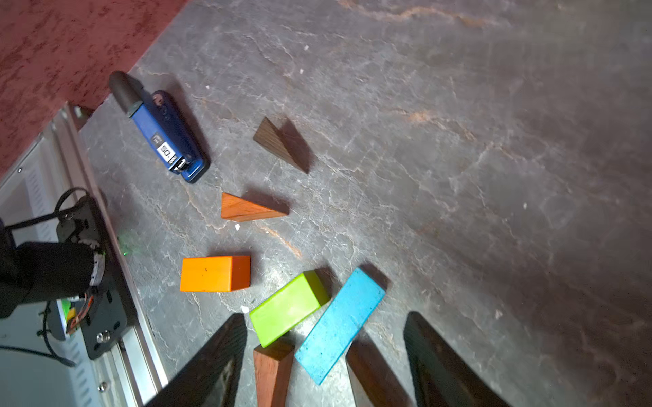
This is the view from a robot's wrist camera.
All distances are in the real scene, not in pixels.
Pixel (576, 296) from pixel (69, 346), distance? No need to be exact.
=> 53 centimeters
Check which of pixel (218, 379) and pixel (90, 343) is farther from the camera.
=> pixel (90, 343)
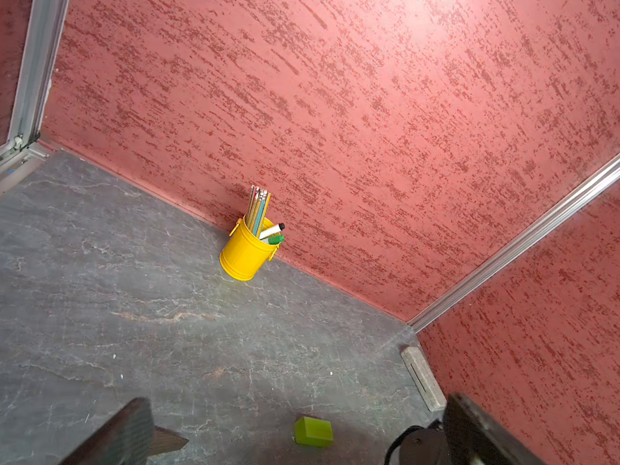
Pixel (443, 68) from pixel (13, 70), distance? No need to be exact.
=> 79 centimeters
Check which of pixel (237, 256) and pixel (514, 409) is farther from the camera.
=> pixel (514, 409)
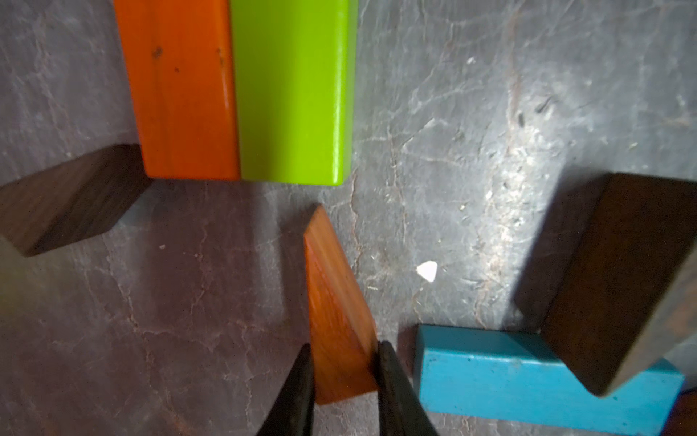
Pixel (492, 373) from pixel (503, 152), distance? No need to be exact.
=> 8 centimeters
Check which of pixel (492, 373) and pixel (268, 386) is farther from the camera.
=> pixel (268, 386)
